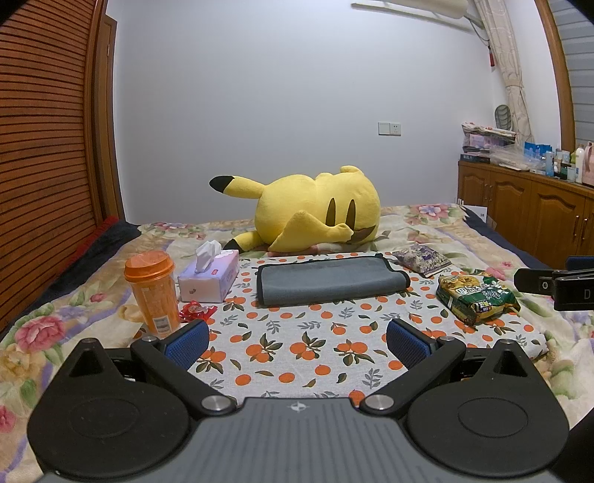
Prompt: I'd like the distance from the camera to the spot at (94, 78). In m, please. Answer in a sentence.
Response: The picture puts the spot at (94, 78) at a depth of 0.636 m.

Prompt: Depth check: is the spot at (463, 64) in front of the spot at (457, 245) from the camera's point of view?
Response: no

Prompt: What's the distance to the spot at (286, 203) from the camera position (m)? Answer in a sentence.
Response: The estimated depth of the spot at (286, 203) from the camera is 0.771 m.

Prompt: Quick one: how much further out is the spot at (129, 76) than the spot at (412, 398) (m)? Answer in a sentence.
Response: Depth-wise, the spot at (129, 76) exceeds the spot at (412, 398) by 1.353 m.

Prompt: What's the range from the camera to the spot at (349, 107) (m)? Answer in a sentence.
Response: The spot at (349, 107) is at a depth of 1.652 m.

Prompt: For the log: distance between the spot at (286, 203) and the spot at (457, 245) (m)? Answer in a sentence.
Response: The 3D distance between the spot at (286, 203) and the spot at (457, 245) comes to 0.562 m.

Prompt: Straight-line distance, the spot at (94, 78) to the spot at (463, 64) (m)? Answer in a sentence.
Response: Measured point to point, the spot at (94, 78) and the spot at (463, 64) are 2.393 m apart.

